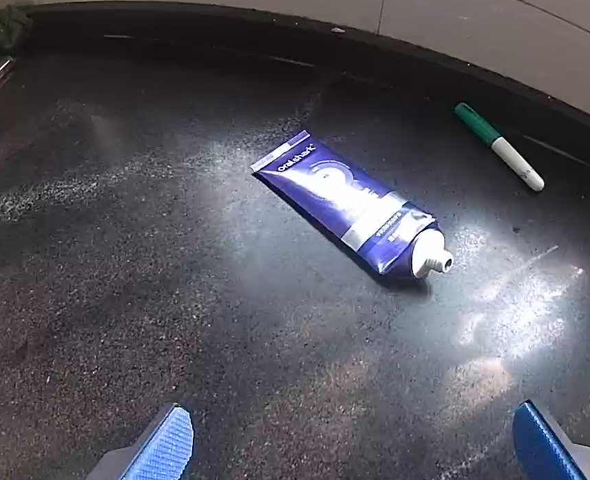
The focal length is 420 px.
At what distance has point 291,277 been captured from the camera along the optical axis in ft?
0.846

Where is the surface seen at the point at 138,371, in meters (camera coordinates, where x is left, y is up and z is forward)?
(0.094, -0.074, 0.228)

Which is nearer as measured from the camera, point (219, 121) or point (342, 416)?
point (342, 416)

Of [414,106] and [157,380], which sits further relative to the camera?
[414,106]

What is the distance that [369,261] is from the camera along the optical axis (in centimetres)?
25.5

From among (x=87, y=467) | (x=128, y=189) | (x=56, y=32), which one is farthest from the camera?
(x=56, y=32)

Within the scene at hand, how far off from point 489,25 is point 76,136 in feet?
1.161

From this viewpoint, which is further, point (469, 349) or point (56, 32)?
point (56, 32)

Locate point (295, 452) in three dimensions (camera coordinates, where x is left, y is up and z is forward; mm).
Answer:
(2, -111, 204)

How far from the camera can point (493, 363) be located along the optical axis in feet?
0.739

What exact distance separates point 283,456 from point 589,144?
343mm

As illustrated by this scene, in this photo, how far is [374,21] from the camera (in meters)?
0.321

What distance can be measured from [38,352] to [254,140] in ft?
0.710

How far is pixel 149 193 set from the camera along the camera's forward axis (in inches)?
11.62

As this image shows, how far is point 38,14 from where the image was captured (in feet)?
1.378

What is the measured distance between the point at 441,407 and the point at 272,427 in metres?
0.095

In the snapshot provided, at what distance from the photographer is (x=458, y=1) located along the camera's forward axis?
273mm

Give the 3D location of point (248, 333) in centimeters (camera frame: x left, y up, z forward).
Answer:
(2.8, -5.3, 24.0)

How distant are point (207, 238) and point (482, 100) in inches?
9.76

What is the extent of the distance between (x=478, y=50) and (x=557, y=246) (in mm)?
170

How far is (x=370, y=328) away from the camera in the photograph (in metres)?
0.239

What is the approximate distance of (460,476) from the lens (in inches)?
7.56

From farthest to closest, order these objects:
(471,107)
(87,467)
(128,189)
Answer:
1. (471,107)
2. (128,189)
3. (87,467)
